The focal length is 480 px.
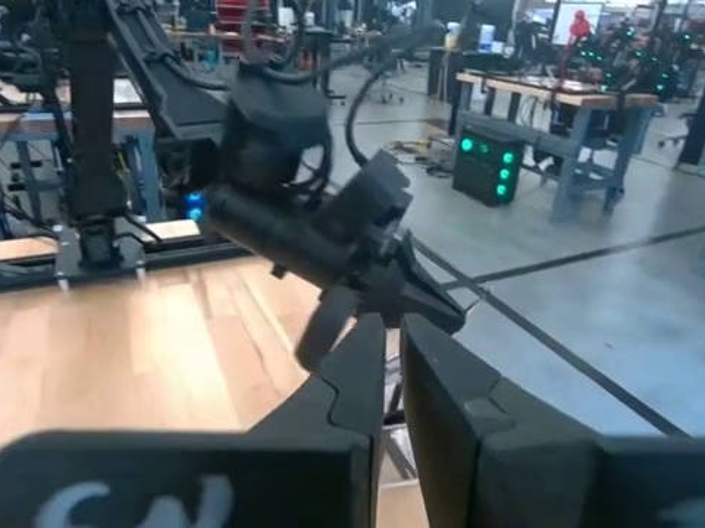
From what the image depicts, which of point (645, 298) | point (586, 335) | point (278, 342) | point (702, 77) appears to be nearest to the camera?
point (278, 342)

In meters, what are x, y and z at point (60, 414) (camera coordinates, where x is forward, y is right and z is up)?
(0.463, -0.290, -0.150)

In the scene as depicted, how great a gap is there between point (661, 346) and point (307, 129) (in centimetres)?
228.4

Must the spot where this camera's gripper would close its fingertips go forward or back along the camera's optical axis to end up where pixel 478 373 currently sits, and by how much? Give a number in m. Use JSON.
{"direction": "back", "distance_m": 0.035}

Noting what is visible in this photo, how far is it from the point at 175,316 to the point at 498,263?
2.31 m

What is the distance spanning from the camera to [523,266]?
2.67 metres

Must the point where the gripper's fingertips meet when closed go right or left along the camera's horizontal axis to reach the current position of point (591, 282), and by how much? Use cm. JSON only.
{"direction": "right", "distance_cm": 127.5}

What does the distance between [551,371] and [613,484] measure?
203.1 cm

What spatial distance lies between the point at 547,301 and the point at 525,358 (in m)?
0.52

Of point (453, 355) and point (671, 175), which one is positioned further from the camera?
point (671, 175)

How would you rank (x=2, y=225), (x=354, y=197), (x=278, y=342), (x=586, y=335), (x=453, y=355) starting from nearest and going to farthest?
(x=453, y=355)
(x=354, y=197)
(x=278, y=342)
(x=2, y=225)
(x=586, y=335)

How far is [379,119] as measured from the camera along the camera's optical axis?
538.6 centimetres

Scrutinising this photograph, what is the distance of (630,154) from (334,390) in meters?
4.02

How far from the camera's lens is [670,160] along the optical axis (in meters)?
4.89

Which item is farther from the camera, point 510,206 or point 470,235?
point 510,206

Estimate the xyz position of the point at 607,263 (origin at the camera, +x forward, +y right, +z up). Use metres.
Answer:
(2.766, 1.484, 0.006)

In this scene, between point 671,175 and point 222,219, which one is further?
point 671,175

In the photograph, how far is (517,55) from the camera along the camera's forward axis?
3597 mm

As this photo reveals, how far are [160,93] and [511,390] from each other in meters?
0.40

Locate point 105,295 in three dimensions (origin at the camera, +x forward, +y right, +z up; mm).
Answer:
(660, -350, -44)

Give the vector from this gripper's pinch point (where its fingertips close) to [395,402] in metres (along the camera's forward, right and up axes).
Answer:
(0.309, 0.030, -0.105)

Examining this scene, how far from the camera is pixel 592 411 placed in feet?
5.56

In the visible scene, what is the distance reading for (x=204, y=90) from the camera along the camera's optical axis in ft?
1.32

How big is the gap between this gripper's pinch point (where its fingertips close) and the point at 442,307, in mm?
248

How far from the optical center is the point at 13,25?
2.01 meters

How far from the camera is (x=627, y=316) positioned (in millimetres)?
2271

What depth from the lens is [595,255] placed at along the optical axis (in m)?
2.84
